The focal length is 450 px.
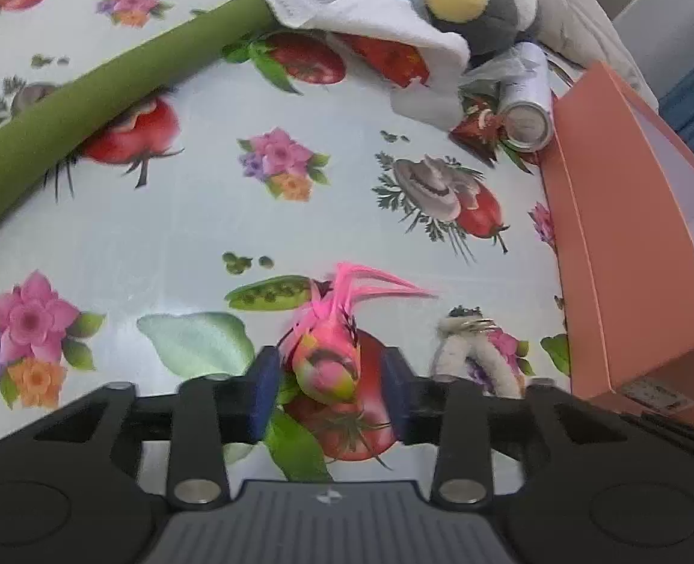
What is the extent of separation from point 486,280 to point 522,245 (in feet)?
0.22

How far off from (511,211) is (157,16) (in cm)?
32.4

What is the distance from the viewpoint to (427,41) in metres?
0.32

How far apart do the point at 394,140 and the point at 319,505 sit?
0.30 m

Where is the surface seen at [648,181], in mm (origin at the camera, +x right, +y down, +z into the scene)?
(233, -73, 283)

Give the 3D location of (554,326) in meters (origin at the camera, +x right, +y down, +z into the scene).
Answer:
(0.156, 0.035, 0.313)

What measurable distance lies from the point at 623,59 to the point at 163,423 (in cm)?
107.7

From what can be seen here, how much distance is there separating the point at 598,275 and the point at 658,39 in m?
2.19

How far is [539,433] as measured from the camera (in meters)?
0.08

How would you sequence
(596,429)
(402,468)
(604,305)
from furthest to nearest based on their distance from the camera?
(604,305)
(402,468)
(596,429)

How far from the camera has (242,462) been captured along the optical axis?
0.17 m

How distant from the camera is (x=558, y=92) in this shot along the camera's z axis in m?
0.59

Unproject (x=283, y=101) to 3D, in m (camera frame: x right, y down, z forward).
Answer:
(-0.043, -0.123, 0.289)

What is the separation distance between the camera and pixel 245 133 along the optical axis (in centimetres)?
26.0

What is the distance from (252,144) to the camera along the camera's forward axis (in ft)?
0.84

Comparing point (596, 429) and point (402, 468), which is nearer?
point (596, 429)

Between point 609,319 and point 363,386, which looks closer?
point 363,386

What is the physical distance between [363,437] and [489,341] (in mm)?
103

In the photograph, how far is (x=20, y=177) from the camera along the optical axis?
161 millimetres

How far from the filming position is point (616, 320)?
27.6 cm

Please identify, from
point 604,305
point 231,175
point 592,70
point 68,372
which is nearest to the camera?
point 68,372

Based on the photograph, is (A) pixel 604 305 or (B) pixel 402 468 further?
(A) pixel 604 305

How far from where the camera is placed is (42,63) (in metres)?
0.21
